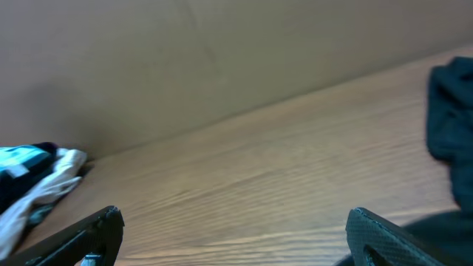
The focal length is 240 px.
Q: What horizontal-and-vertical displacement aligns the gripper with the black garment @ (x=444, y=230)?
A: 7.5 inches to the right and 4.0 inches down, then it's aligned.
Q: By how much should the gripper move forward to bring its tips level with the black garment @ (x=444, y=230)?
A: The black garment @ (x=444, y=230): 3.5 inches.
